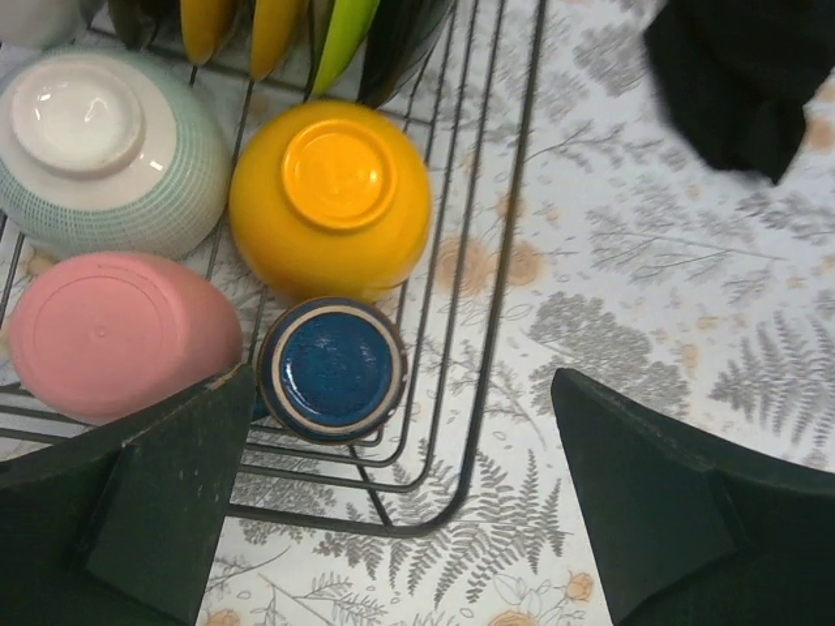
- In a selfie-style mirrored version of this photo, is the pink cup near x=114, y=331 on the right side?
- yes
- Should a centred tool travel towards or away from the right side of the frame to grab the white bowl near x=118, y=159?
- away from
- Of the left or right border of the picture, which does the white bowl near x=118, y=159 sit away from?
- right
